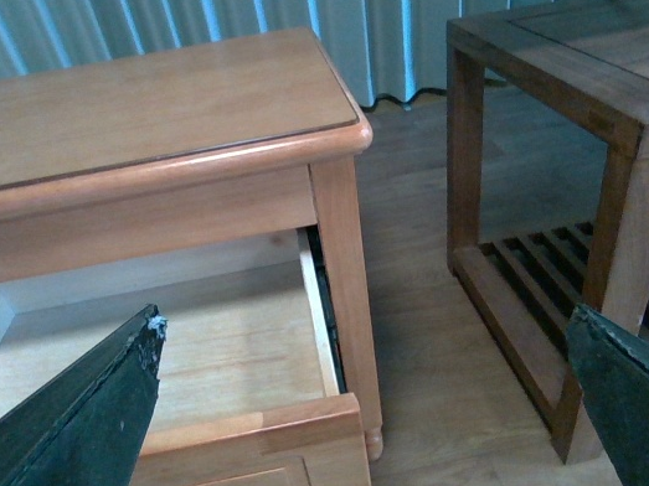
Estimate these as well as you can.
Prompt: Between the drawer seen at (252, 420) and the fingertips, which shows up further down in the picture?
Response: the drawer seen at (252, 420)

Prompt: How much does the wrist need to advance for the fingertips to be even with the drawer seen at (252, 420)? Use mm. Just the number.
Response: 107

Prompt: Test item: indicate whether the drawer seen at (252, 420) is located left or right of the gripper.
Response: left

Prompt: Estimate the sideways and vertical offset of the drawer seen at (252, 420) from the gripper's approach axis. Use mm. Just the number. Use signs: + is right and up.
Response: [-44, -178]

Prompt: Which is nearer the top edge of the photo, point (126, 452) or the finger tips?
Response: the finger tips

